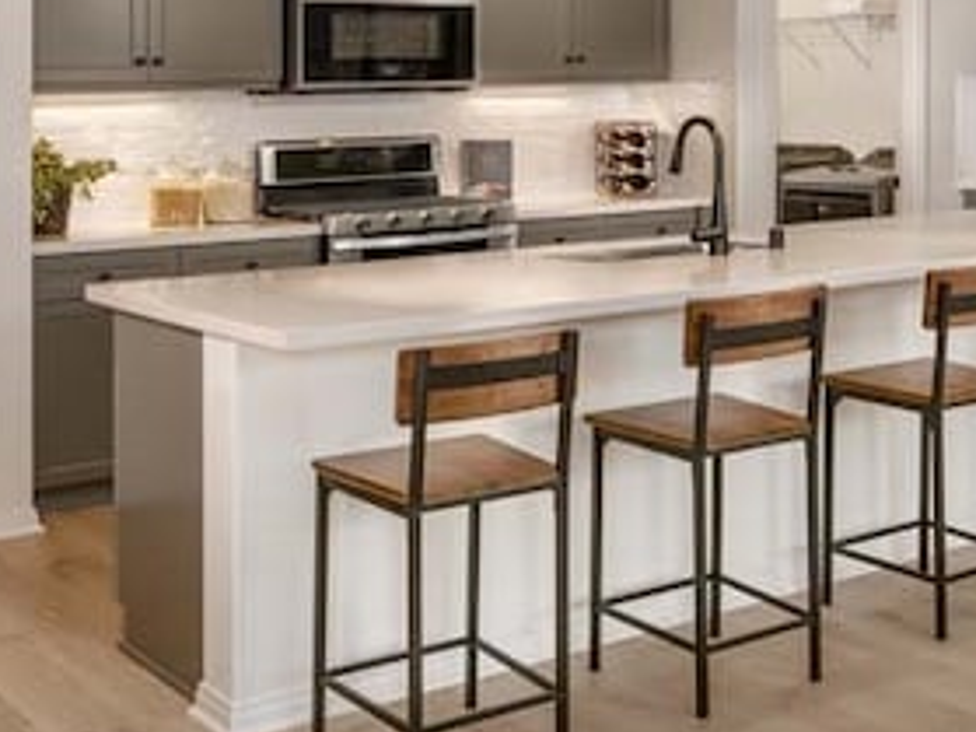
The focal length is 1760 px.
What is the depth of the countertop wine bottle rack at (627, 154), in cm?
766.0
